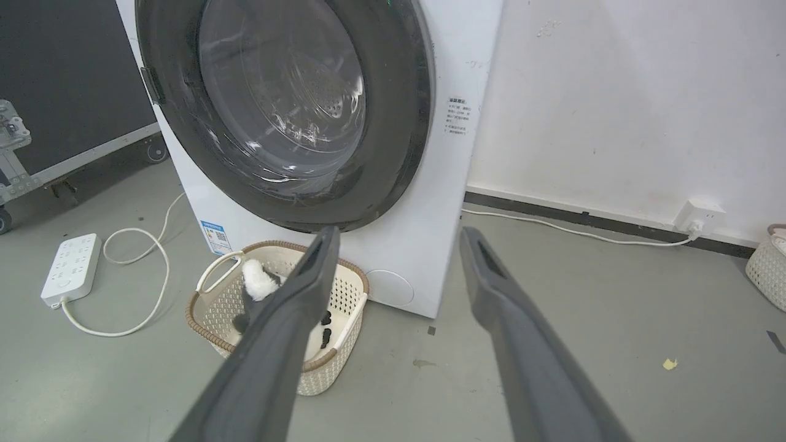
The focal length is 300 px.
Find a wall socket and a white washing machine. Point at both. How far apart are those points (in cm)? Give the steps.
Wall socket: pixel (700, 210), depth ≈ 83.2 cm
White washing machine: pixel (317, 93), depth ≈ 48.7 cm
Gap across the image ≈ 102.3 cm
Depth gap = 83.2 − 48.7 = 34.5 cm
Total distance = √(gap across the image² + depth gap²) = √(102.3² + 34.5²) = 108.0 cm
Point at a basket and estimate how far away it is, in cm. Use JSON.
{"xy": [214, 307], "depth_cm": 57.7}
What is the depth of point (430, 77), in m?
0.35
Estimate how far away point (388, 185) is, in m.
0.44
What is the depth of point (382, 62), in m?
0.36
